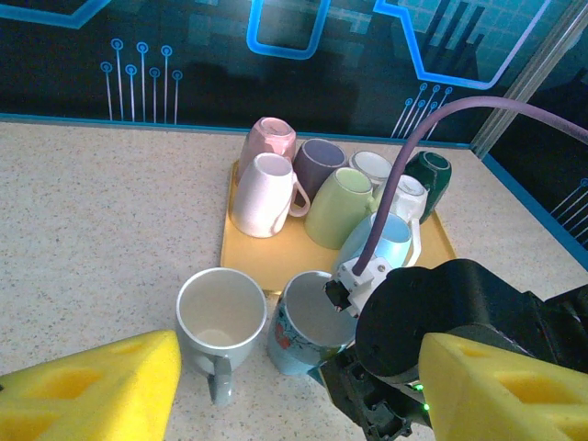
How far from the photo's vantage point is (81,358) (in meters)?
0.073

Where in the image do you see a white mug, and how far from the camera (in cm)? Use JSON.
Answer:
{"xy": [220, 317], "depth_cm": 38.4}

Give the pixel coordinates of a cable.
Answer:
(404, 157)

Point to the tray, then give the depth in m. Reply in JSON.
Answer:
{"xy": [277, 262], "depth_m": 0.494}

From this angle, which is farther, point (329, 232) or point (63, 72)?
point (63, 72)

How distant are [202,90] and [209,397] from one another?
51.5cm

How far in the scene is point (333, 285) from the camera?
0.910 ft

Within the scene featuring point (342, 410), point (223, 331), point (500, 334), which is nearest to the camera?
point (500, 334)

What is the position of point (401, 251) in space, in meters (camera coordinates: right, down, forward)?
(0.130, 0.038, 0.434)

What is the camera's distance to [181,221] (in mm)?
503

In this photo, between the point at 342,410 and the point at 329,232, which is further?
the point at 329,232

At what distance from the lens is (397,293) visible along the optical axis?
0.601ft

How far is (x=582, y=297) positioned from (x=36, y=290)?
473 mm

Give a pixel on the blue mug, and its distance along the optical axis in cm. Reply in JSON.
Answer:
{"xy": [307, 322], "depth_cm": 33.2}

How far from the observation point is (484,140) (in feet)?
3.062

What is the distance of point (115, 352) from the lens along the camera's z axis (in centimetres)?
7.7

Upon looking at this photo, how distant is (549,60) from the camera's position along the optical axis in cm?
78.5

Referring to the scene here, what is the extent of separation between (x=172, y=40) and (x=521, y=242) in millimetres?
732

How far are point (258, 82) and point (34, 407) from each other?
0.678m

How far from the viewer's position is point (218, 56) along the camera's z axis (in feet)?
2.014

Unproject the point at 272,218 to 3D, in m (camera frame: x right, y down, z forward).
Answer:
(-0.030, -0.003, 0.495)
